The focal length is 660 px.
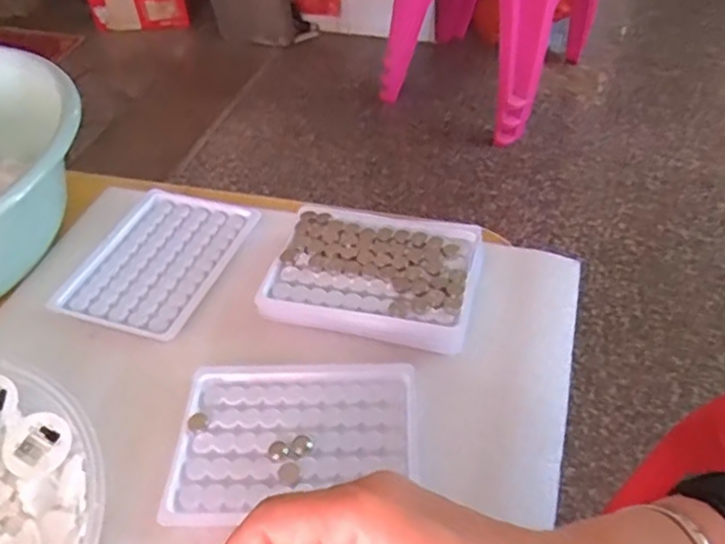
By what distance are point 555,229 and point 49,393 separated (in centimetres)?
136.7

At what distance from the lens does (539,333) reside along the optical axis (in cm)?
41.2

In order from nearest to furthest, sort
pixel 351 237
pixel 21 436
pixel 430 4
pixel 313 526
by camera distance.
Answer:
pixel 313 526 → pixel 21 436 → pixel 351 237 → pixel 430 4

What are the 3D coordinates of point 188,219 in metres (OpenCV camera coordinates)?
(-0.131, -0.039, 0.501)

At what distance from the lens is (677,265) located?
1.457 m

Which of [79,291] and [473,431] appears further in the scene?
[79,291]

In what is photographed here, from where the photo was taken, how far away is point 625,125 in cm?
189.0

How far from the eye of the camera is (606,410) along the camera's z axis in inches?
47.31

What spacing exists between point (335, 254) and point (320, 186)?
1349 millimetres

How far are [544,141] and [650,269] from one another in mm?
533

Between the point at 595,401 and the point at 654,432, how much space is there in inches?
4.43

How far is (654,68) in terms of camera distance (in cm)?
209.3

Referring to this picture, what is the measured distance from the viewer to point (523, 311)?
1.383 ft

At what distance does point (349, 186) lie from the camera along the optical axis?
5.754ft

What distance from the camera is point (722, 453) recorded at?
0.634 meters

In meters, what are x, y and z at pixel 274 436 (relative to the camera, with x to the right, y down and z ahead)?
(-0.048, 0.090, 0.362)

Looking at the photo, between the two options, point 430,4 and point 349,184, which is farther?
point 430,4

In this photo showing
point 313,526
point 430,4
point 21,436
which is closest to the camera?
point 313,526

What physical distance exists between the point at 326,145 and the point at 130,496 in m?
1.573

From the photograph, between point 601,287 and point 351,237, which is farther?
point 601,287

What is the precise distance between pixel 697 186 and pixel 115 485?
1.682 metres

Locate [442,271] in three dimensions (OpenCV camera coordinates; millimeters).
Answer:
(51, -1, 419)

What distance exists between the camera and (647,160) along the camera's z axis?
1.756 metres
